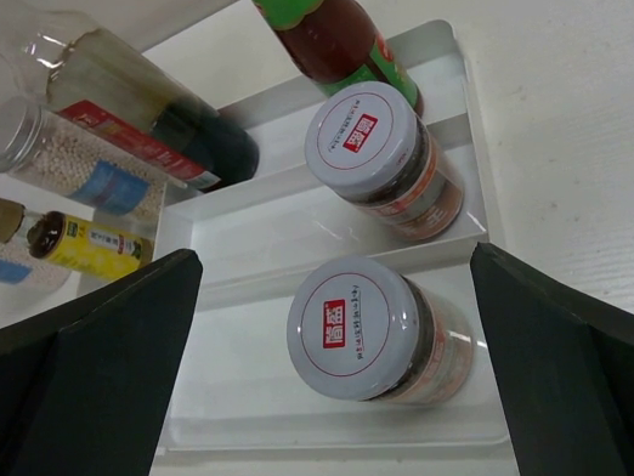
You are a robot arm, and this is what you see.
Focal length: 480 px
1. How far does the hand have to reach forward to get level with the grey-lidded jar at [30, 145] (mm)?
164 millimetres
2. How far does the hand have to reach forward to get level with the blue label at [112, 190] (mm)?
175 millimetres
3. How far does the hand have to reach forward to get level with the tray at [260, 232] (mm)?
142 millimetres
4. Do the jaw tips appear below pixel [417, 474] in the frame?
No
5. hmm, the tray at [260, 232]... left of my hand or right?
Left
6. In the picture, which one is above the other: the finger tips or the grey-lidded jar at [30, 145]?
The grey-lidded jar at [30, 145]
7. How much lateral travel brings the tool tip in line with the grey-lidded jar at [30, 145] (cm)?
Left by 22.2 centimetres
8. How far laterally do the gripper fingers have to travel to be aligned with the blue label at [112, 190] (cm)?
Left by 19.0 centimetres
